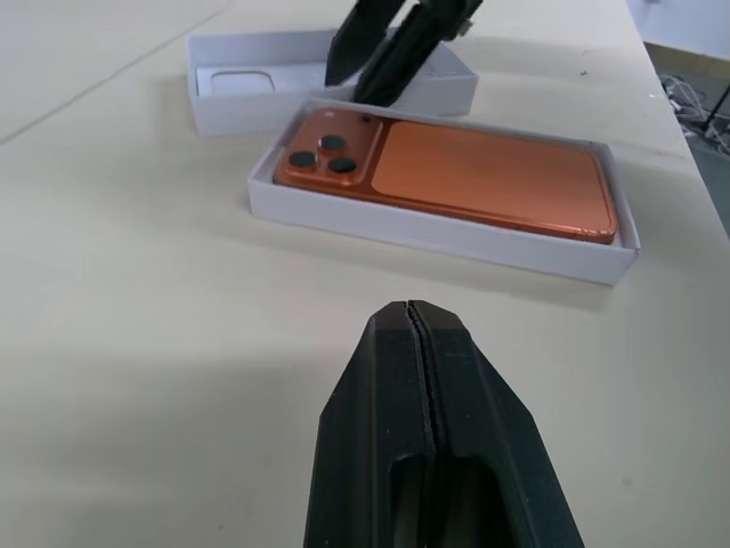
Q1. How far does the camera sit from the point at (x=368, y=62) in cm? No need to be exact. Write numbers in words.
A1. Twenty-seven centimetres.

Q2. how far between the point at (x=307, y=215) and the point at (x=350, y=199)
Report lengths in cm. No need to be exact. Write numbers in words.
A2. Two centimetres.

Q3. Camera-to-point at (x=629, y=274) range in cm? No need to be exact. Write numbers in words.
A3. Twenty-one centimetres.

